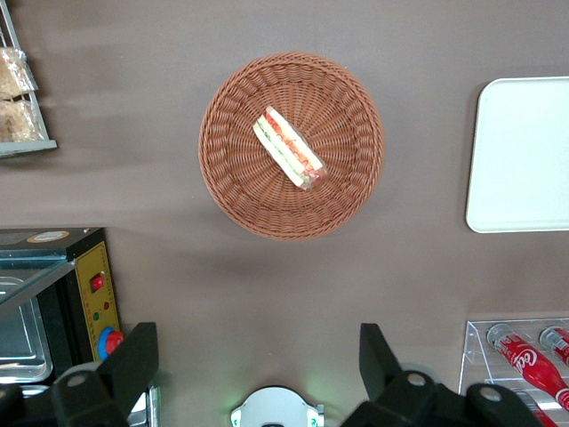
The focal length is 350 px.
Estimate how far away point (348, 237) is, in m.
0.64
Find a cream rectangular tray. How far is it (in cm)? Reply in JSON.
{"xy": [519, 157], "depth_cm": 60.2}
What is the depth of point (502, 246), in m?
0.65
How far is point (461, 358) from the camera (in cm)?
71.3
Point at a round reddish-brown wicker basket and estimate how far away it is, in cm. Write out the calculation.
Pixel: (227, 191)
Endpoints: (291, 52), (291, 239)
Span in pixels = 239 - 52 = 187 px
Real span ≈ 29.1 cm
Distance = focal length × real span / span in pixels = 350 × 29.1 / 187 = 54.5 cm
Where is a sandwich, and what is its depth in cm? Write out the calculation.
Pixel: (288, 147)
Endpoints: (274, 160), (301, 138)
Span in pixels = √((301 - 274)² + (160 - 138)²) = 35 px
Real span ≈ 5.2 cm
Distance = focal length × real span / span in pixels = 350 × 5.2 / 35 = 52.0 cm
